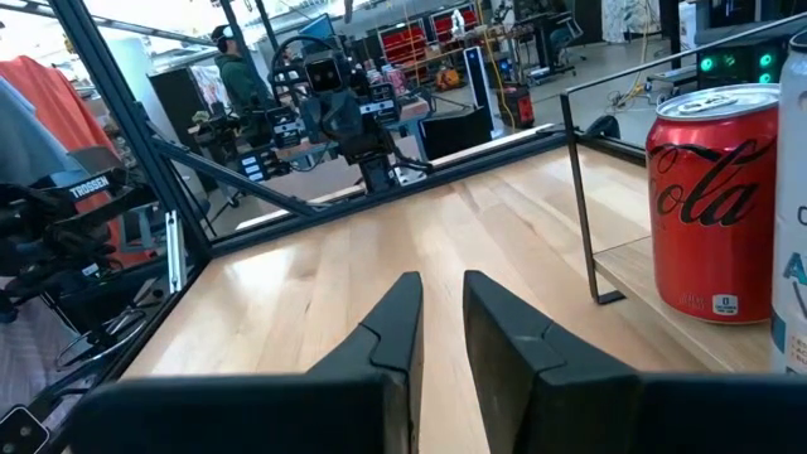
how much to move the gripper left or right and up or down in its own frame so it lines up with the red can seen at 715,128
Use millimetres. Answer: right: 135 mm, up: 33 mm
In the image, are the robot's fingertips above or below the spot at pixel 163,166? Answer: below
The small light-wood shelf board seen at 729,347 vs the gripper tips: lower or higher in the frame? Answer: lower
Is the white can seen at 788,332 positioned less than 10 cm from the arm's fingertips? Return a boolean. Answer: false
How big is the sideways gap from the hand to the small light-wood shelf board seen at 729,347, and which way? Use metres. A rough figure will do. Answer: right: 0.16 m
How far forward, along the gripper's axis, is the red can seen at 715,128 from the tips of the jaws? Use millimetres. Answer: 98 mm
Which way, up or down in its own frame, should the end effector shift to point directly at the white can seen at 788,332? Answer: down
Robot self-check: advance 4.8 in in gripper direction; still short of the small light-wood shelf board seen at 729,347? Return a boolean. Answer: false
